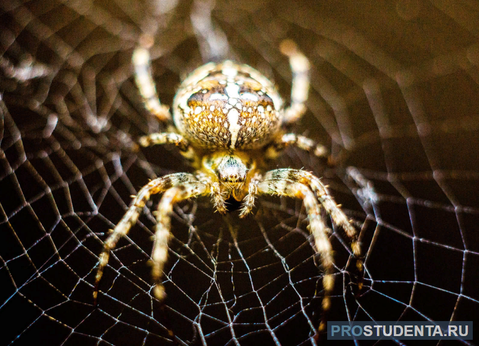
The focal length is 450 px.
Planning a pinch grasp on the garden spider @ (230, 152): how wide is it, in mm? 24mm.
